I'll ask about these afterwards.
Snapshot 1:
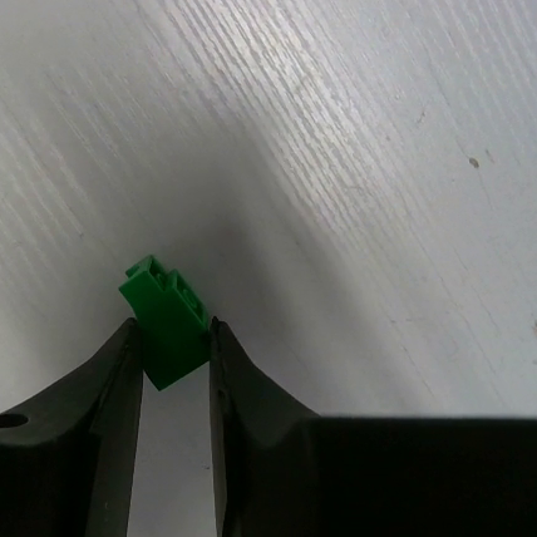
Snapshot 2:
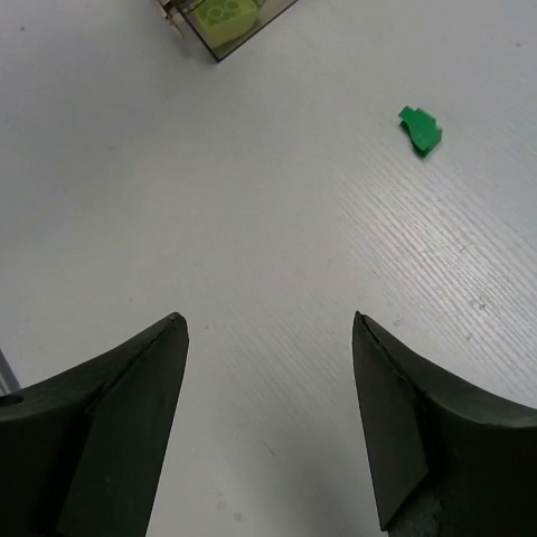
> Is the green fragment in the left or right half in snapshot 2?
right
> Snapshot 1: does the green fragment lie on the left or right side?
left
